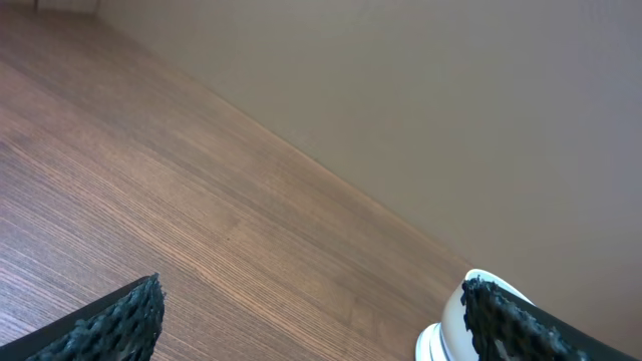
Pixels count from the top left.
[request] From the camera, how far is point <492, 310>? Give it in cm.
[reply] I'd say 8.6 centimeters.
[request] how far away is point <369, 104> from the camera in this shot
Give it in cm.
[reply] The camera is 57.3 centimeters from point <369, 104>.
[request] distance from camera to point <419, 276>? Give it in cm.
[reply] Its depth is about 50.4 centimeters.
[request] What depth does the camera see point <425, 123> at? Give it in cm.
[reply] Roughly 57.0 centimeters from the viewpoint.
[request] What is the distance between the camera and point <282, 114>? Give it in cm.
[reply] Around 60.5 centimeters.
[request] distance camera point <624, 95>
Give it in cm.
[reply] Approximately 50.4 centimeters.
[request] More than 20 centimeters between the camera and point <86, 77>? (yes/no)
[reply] Yes
